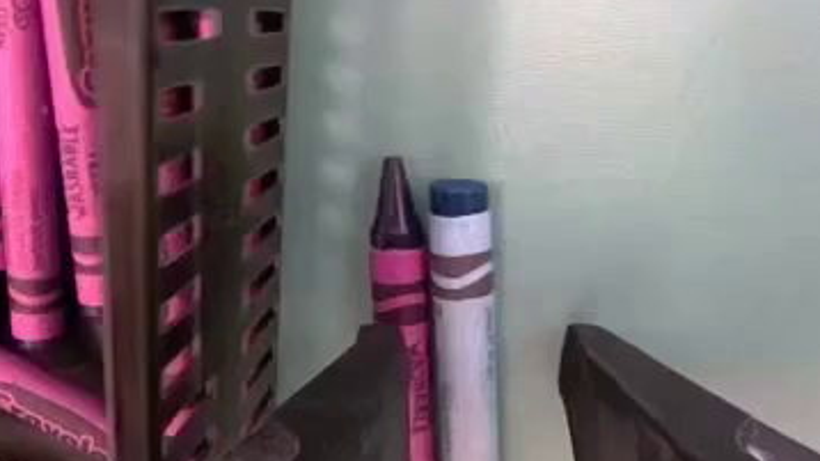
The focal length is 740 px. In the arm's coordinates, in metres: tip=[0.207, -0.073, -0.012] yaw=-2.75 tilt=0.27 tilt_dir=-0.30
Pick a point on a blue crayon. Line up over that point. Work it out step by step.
Blue crayon: pixel (466, 411)
Where the gripper would land: (490, 362)
Error right in the picture ≈ -0.003 m
Error up in the picture ≈ -0.006 m
Picture right, in the arm's axes = (cos(yaw), sin(yaw)) = (cos(-2.75), sin(-2.75)) = (-0.924, -0.382)
Picture up, in the arm's axes = (-sin(yaw), cos(yaw)) = (0.382, -0.924)
Move = error right × picture right + error up × picture up = -0.003 × (-0.924, -0.382) + (-0.006) × (0.382, -0.924) = (0.000, 0.007) m
Goal = tip + move = (0.207, -0.073) + (0.000, 0.007) = (0.207, -0.066) m
Distance to move = √(0.000² + 0.007²) = 0.007 m
Lined up before the move (within 0.02 m)? 0.007 < 0.02, so yes
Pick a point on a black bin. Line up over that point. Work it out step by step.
Black bin: pixel (198, 157)
Where the gripper would land: (490, 362)
Error right in the picture ≈ -0.028 m
Error up in the picture ≈ 0.032 m
Picture right, in the arm's axes = (cos(yaw), sin(yaw)) = (cos(-2.75), sin(-2.75)) = (-0.924, -0.382)
Picture up, in the arm's axes = (-sin(yaw), cos(yaw)) = (0.382, -0.924)
Move = error right × picture right + error up × picture up = -0.028 × (-0.924, -0.382) + 0.032 × (0.382, -0.924) = (0.038, -0.019) m
Goal = tip + move = (0.207, -0.073) + (0.038, -0.019) = (0.245, -0.092) m
Distance to move = √(0.038² + (-0.019)²) = 0.042 m
Lined up before the move (within 0.02 m)? 0.042 ≥ 0.02, so no
